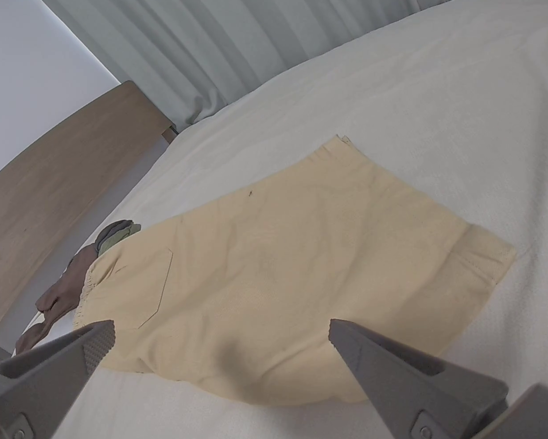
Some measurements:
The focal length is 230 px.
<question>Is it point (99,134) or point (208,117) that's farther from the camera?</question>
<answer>point (208,117)</answer>
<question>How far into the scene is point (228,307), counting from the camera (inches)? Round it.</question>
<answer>7</answer>
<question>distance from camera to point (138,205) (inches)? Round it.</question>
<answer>25</answer>
